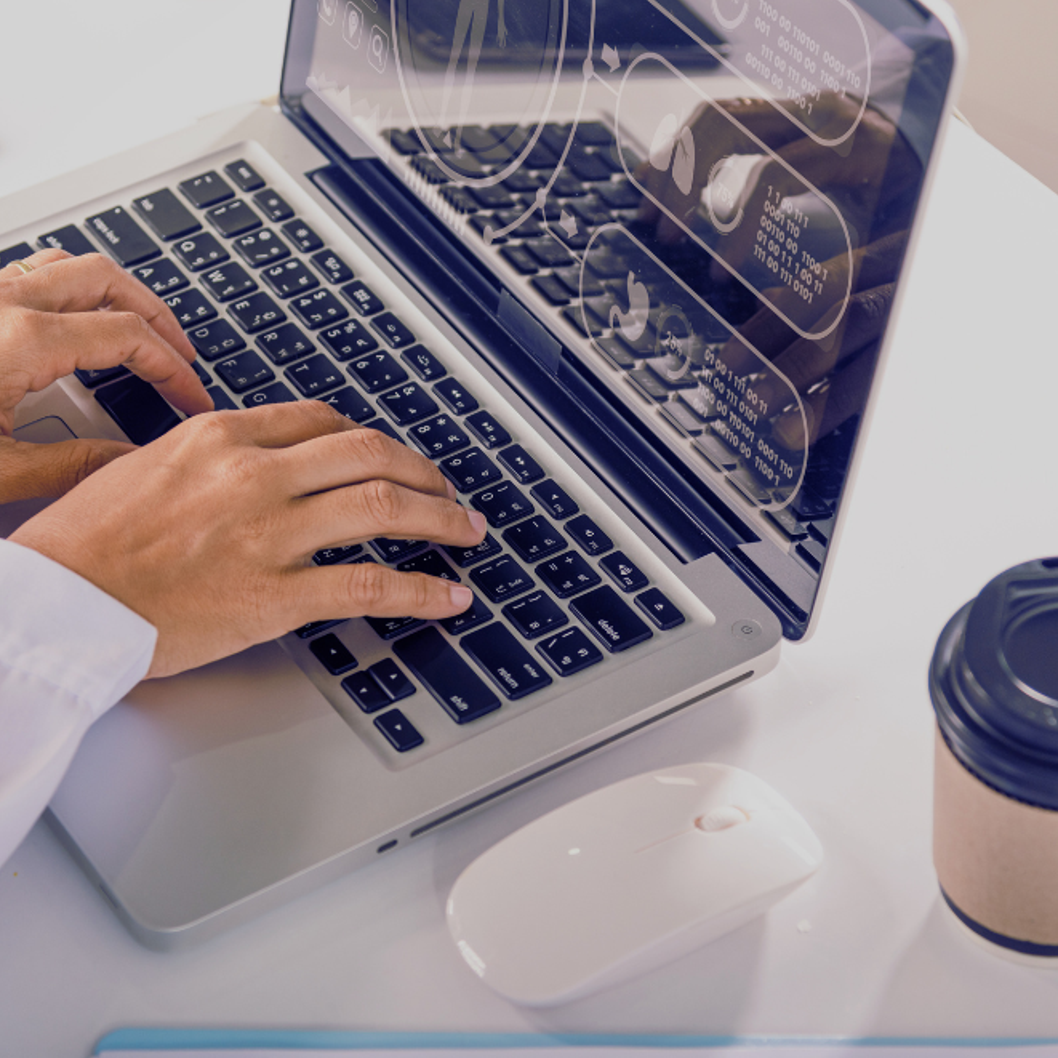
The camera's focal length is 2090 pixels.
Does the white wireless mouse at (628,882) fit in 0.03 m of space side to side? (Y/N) N
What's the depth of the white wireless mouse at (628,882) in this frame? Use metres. 0.617 m
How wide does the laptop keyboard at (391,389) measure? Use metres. 0.230 m
